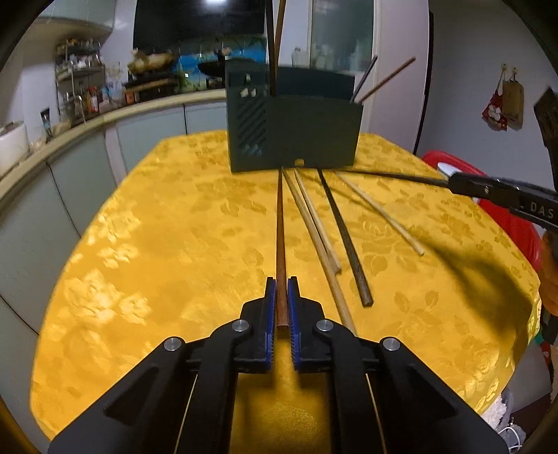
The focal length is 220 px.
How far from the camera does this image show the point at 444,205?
26.9cm

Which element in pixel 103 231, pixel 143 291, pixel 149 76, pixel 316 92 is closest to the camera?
pixel 143 291

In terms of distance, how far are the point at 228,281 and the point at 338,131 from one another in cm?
27.1

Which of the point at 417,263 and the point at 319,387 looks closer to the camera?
the point at 319,387

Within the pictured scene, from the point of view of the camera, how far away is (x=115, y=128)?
719mm

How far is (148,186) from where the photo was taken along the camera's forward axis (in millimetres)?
277

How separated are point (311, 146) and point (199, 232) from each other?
0.210 m

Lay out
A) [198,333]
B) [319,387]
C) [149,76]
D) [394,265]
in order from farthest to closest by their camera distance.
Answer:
[149,76]
[394,265]
[198,333]
[319,387]

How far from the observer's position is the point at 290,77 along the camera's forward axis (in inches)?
10.29

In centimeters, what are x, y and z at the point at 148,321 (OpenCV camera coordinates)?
(-9.3, 6.3, 12.4)

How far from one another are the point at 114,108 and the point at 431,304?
1511 mm

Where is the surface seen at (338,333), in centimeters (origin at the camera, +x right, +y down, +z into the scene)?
(2.3, 3.9, 7.4)

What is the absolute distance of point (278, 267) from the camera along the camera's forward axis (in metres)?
0.163

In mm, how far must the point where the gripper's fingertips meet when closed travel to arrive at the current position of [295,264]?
47

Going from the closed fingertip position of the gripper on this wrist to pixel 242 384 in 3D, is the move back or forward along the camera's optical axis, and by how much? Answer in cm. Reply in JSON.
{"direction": "back", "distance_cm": 3.2}

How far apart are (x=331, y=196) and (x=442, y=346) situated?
206 millimetres

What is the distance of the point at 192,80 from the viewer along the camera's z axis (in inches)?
43.13

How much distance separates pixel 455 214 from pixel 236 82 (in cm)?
36.9

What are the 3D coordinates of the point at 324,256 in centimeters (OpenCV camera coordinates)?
(3.9, 2.1, 17.8)

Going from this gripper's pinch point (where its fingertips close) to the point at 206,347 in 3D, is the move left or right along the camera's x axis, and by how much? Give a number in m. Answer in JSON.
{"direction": "left", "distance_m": 0.025}

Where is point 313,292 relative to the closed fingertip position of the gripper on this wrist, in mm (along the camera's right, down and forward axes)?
(26, 10, 22)

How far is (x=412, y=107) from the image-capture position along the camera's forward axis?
716mm

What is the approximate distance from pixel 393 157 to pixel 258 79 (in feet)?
1.159

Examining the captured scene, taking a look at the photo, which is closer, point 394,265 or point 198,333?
point 198,333

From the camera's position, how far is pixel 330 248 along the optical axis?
0.182 m

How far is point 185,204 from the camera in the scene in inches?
9.39

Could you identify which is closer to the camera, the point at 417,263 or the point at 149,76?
the point at 417,263
